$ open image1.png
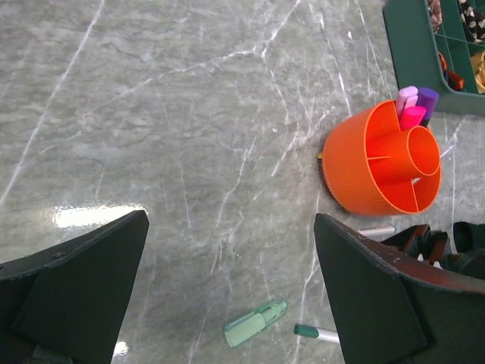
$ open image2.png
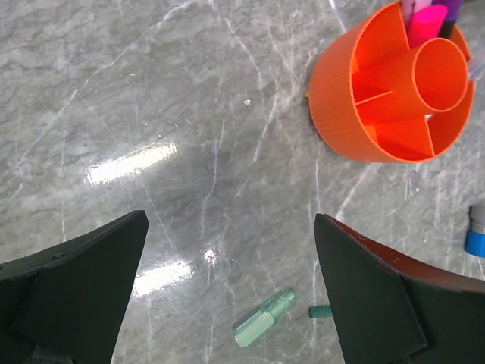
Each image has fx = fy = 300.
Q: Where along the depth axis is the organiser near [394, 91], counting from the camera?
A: 0.265 m.
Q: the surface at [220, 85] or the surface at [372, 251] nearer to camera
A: The surface at [372, 251].
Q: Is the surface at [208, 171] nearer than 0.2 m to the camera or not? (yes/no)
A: No.
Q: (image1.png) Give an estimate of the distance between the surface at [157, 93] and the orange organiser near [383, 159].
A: 0.293 m.
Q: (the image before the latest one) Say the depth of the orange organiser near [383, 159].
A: 0.371 m.
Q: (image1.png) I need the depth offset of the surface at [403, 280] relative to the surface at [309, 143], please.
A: -0.368 m.
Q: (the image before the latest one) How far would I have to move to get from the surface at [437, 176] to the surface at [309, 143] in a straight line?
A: 0.179 m.
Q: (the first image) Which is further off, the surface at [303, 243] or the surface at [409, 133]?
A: The surface at [303, 243].
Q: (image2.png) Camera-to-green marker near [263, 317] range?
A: 0.340 m.
